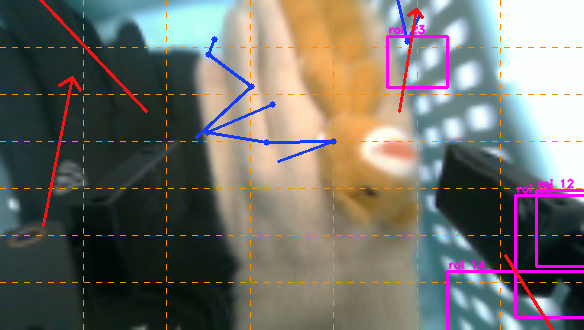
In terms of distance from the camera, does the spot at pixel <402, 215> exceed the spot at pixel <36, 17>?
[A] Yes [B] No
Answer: B
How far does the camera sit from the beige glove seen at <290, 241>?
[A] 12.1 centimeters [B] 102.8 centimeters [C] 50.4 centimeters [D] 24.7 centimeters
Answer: A
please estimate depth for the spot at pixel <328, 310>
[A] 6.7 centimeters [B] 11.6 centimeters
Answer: B
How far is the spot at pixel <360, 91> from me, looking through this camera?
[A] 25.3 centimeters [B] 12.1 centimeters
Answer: B
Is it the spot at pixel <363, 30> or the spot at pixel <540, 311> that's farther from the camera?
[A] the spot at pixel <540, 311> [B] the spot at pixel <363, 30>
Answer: B
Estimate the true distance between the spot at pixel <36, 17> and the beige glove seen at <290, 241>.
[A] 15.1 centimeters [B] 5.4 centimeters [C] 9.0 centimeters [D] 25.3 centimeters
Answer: A
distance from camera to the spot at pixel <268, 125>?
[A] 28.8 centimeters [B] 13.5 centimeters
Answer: B
